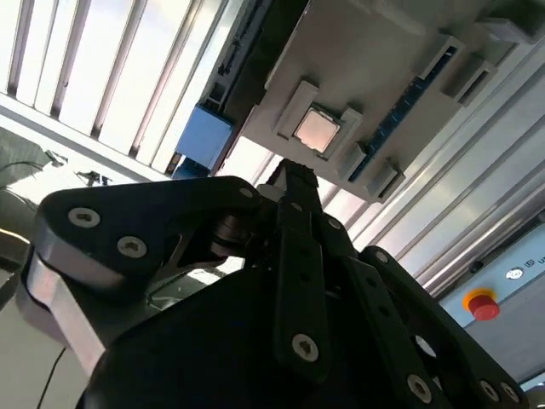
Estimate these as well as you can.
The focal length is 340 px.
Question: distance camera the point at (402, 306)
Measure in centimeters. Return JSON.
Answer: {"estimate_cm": 10.9}

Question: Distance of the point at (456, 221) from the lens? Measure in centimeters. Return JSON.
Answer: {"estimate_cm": 37.7}

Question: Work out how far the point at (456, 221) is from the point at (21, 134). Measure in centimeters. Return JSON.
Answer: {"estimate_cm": 46.9}

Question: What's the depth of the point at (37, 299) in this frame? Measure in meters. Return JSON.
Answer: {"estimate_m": 0.079}

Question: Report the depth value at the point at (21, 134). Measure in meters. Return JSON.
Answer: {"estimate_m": 0.335}

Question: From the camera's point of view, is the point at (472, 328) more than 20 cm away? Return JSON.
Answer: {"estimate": true}

